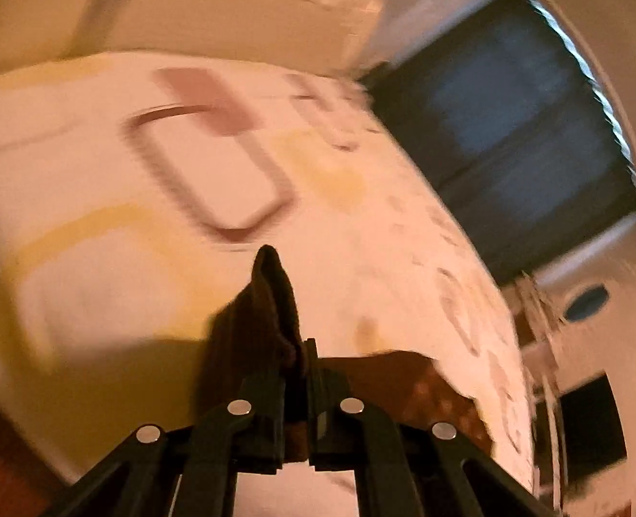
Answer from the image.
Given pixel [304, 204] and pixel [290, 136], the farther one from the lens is pixel [290, 136].
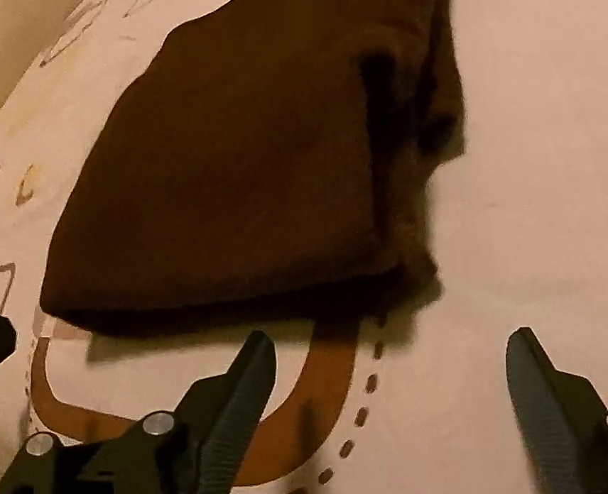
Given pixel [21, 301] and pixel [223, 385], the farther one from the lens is pixel [21, 301].
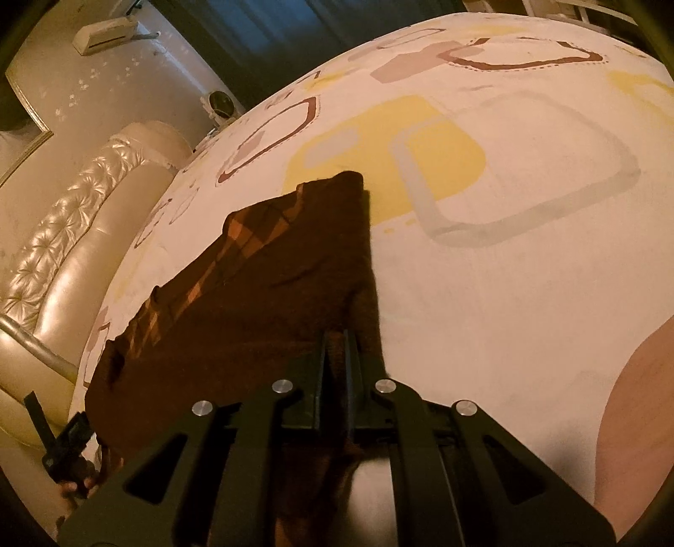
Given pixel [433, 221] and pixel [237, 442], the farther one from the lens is pixel [433, 221].
